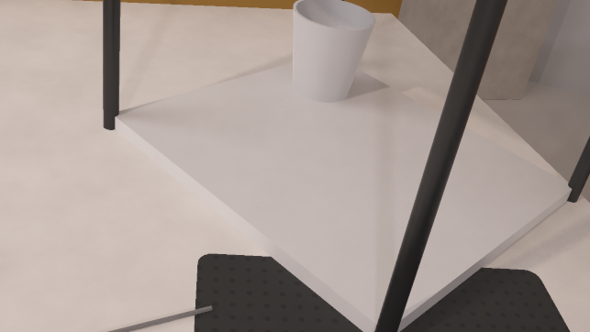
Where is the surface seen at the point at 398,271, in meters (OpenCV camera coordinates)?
(0.058, 0.059, 0.373)

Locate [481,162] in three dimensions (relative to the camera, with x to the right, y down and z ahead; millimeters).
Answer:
(168, -3, 594)

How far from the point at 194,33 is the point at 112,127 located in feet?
0.771

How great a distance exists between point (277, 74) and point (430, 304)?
320 millimetres

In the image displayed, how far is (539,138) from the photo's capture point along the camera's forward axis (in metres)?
2.219

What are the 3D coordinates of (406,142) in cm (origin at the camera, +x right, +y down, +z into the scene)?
(10.2, -2.1, 60.4)

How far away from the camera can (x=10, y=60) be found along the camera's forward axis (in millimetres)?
647

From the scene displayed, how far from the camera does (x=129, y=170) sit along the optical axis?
0.527m

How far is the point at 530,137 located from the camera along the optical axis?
2221mm

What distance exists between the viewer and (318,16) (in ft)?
2.163

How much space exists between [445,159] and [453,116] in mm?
24

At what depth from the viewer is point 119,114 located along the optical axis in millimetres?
570

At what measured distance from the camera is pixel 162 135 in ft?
1.813

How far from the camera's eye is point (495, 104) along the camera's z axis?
2396 mm

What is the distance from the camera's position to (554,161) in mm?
2103
